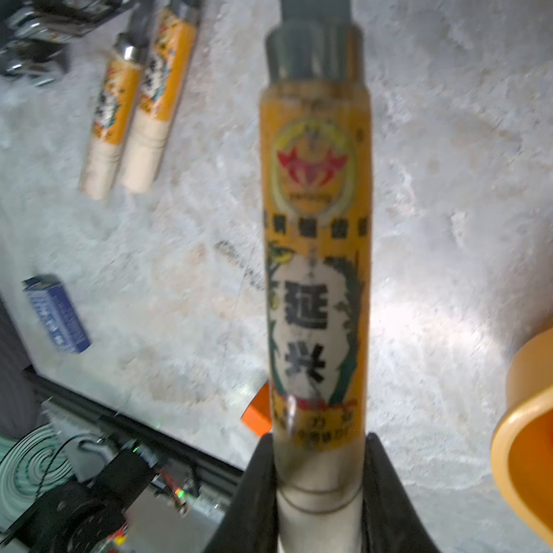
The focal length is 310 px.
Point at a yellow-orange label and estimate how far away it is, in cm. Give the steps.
Position in the image: (177, 33)
Edges: (147, 59), (186, 70)
Size in the image = sqrt((186 - 147)**2 + (70 - 59)**2) = 41 px
Real size ~ 2.6 cm
Depth = focal length * real size / size in the image = 310 * 2.6 / 41 = 19.7 cm
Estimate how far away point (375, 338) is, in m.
0.239
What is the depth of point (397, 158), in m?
0.186
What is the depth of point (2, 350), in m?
0.543
